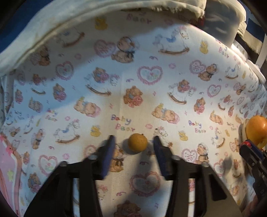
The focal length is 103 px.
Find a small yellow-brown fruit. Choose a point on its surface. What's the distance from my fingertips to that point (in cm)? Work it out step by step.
Where the fingertips would meet: at (132, 138), depth: about 13.1 cm
Small yellow-brown fruit: at (137, 142), depth: about 11.3 cm
Ahead = object depth - fingertip depth = 11.3 - 13.1 = -1.8 cm
Right of the fingertips: about 0.6 cm
Down from the fingertips: about 0.0 cm
Distance = sqrt(ahead^2 + right^2 + down^2) = sqrt((-1.8)^2 + 0.6^2 + 0.0^2) = 1.9 cm
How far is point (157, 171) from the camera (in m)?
0.108
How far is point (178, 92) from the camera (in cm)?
15.8
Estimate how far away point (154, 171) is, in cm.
10.8
